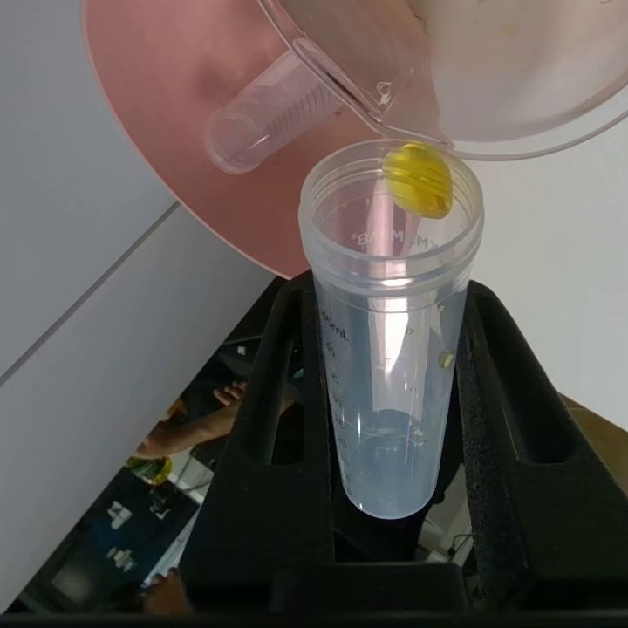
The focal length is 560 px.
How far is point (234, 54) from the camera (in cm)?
25.5
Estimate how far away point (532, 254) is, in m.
0.282
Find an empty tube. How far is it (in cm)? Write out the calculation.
Pixel: (268, 119)
Edge pixels: (241, 91), (287, 143)
Size in the image = √((287 − 241)² + (143 − 91)²) = 69 px
Real size ≈ 2.9 cm
Distance = focal length × real size / size in the image = 560 × 2.9 / 69 = 23.5 cm
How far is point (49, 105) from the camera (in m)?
0.292
